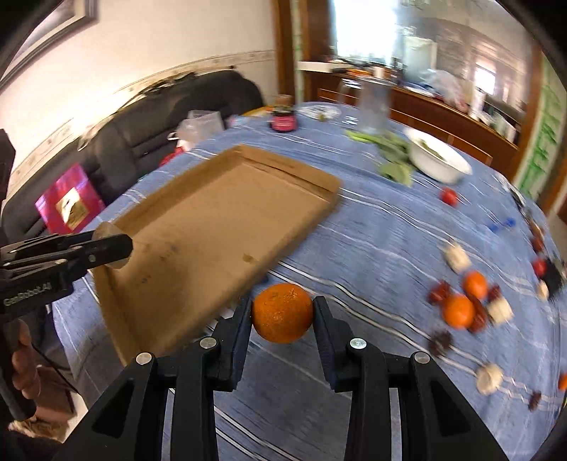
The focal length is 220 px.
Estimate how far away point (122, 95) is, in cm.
77.1
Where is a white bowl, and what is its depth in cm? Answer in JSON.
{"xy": [447, 168], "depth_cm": 27.7}
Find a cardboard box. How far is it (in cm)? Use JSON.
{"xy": [207, 235], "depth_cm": 25.6}
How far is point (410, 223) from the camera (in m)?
0.253
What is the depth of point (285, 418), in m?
0.130
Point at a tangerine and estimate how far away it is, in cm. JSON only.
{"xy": [282, 311], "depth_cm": 10.3}
